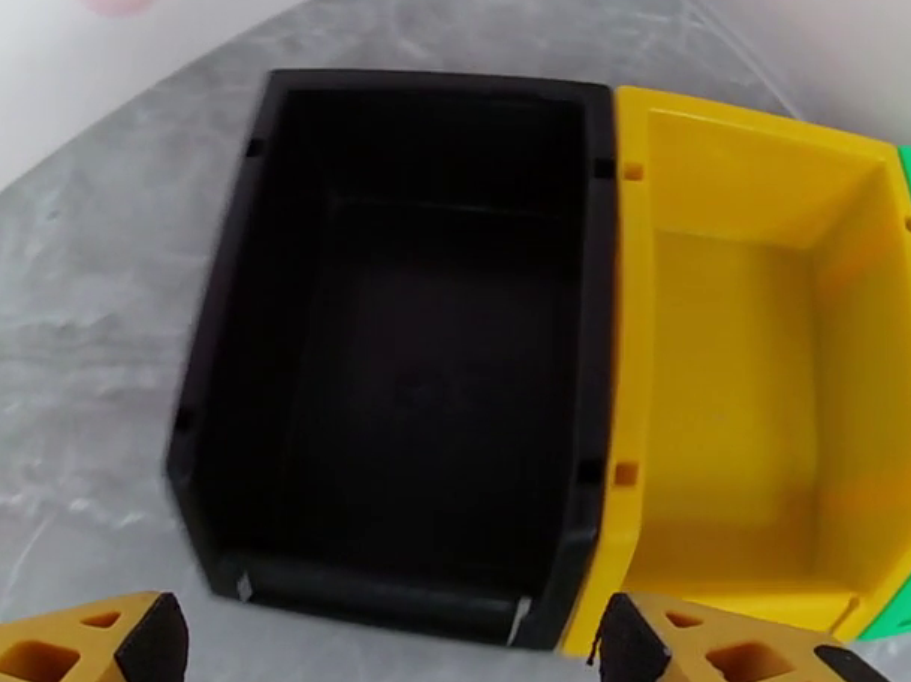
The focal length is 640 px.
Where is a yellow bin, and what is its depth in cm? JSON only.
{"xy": [775, 459], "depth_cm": 21.1}
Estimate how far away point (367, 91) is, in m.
0.201
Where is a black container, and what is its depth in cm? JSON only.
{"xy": [385, 459], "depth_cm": 23.5}
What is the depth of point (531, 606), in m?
0.171
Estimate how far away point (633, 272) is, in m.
0.165
